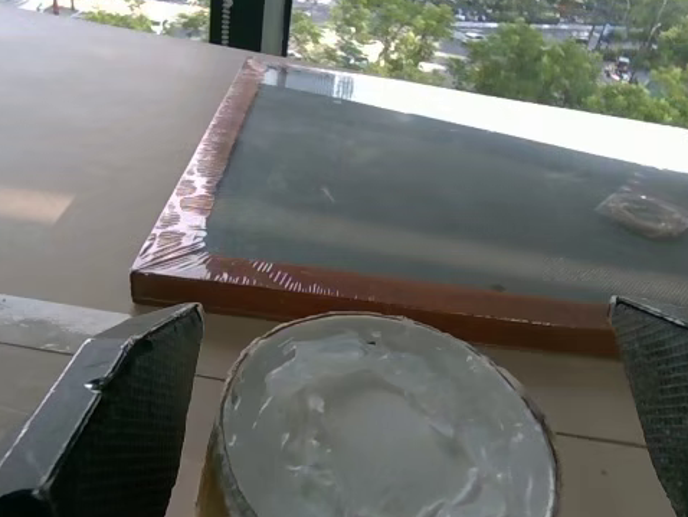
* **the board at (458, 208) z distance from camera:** 0.302 m.
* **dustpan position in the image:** Not found.
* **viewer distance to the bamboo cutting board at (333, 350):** Bamboo cutting board not visible.
